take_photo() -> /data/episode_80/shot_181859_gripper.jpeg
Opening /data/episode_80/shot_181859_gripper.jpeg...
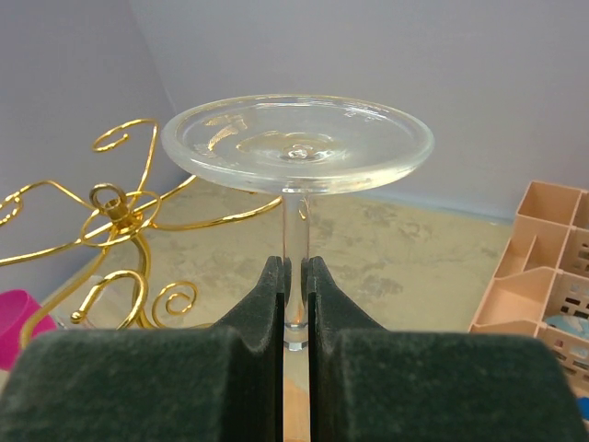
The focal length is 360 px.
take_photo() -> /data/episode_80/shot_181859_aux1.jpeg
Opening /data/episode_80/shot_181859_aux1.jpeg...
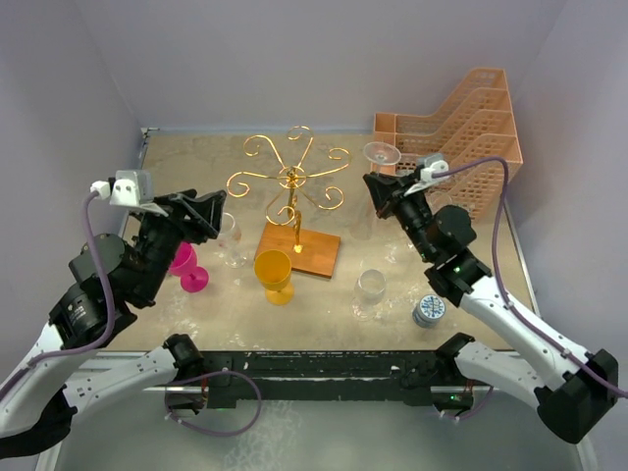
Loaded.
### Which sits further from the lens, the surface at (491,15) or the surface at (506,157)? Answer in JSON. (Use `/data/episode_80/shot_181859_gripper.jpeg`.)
{"estimate": "surface at (506,157)"}

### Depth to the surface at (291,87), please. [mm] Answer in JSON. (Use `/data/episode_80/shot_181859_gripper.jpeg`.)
{"estimate_mm": 677}

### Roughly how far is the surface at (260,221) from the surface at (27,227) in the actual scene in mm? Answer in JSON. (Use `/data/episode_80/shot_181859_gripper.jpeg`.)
{"estimate_mm": 440}

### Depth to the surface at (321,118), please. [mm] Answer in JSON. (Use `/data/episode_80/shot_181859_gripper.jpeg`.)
{"estimate_mm": 111}

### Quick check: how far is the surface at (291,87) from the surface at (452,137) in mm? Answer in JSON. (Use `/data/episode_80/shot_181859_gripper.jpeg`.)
{"estimate_mm": 303}

